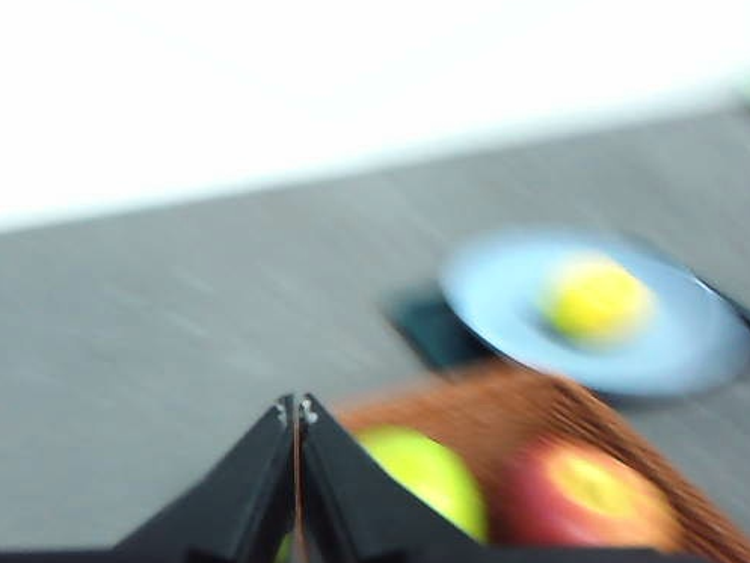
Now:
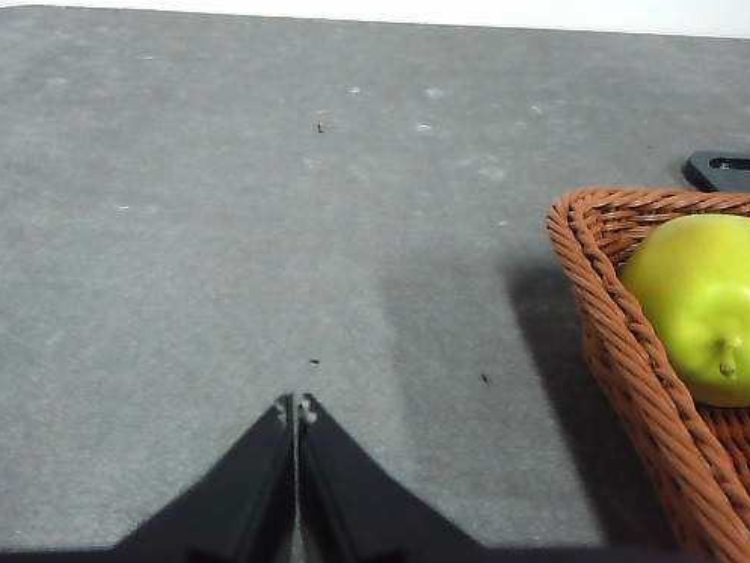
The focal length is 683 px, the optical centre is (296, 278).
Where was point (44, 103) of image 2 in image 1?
out of view
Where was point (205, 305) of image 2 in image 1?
out of view
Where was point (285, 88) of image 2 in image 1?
[58, 308]
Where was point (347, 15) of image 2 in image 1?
[105, 202]
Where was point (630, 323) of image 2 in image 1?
out of view
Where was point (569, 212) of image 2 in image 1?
hidden
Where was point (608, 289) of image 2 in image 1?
hidden
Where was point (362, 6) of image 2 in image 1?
[117, 192]
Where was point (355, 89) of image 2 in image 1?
[122, 293]
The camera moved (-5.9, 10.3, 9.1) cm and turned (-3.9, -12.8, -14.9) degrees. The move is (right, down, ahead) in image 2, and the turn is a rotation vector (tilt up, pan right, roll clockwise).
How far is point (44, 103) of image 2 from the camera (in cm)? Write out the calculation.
In image 1: out of view, so can't triangulate
Estimated depth: about 51.4 cm
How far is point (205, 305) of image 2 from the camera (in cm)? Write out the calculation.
In image 1: out of view, so can't triangulate
Estimated depth: about 32.7 cm
